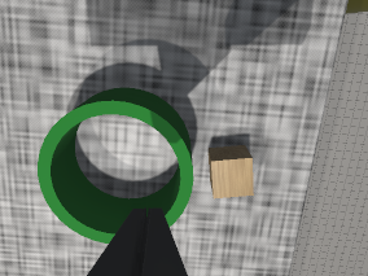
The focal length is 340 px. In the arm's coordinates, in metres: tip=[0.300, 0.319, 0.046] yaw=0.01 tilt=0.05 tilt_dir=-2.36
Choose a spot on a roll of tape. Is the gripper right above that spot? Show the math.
Roll of tape: pixel (87, 198)
Spot straight below the gripper: (162, 141)
Offset right in the picture ≈ -0.051 m
Offset up in the picture ≈ -0.033 m
Picture right, in the arm's axes = (cos(yaw), sin(yaw)) = (cos(0.01), sin(0.01)) = (1.000, 0.010)
Picture up, in the arm's axes = (-sin(yaw), cos(yaw)) = (-0.010, 1.000)
Move = offset right * picture right + offset up * picture up = -0.051 * (1.000, 0.010) + (-0.033) * (-0.010, 1.000) = (-0.051, -0.034) m
Goal = tip + move = (0.300, 0.319) + (-0.051, -0.034) = (0.249, 0.285) m
Length of the move = sqrt((-0.051)^2 + (-0.034)^2) = 0.061 m
Lined up (within 0.02 m)? 0.061 >= 0.02, so no
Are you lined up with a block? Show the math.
Block: pixel (231, 171)
Spot straight below the gripper: (162, 141)
Offset right in the picture ≈ 0.046 m
Offset up in the picture ≈ -0.012 m
Picture right, in the arm's axes = (cos(yaw), sin(yaw)) = (cos(0.01), sin(0.01)) = (1.000, 0.010)
Picture up, in the arm's axes = (-sin(yaw), cos(yaw)) = (-0.010, 1.000)
Move = offset right * picture right + offset up * picture up = 0.046 * (1.000, 0.010) + (-0.012) * (-0.010, 1.000) = (0.046, -0.012) m
Goal = tip + move = (0.300, 0.319) + (0.046, -0.012) = (0.346, 0.307) m
Length of the move = sqrt(0.046^2 + (-0.012)^2) = 0.048 m
Lined up (within 0.02 m)? 0.048 >= 0.02, so no
